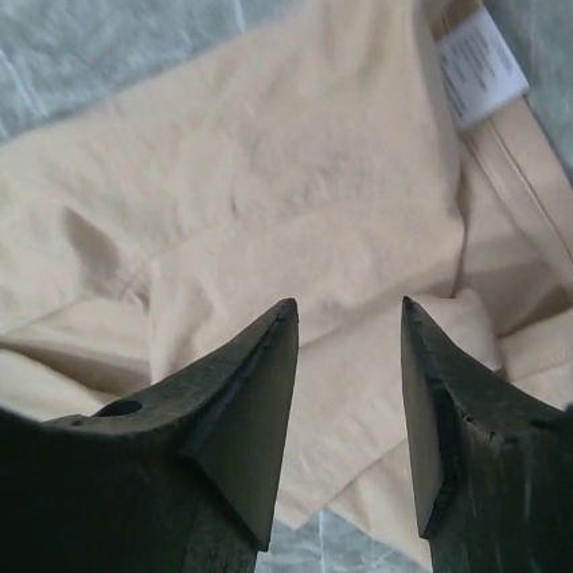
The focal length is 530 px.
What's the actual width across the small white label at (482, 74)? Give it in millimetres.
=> 26
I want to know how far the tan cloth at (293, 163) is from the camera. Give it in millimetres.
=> 240
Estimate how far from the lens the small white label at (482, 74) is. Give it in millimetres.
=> 192
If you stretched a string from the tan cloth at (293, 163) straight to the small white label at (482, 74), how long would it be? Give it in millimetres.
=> 93
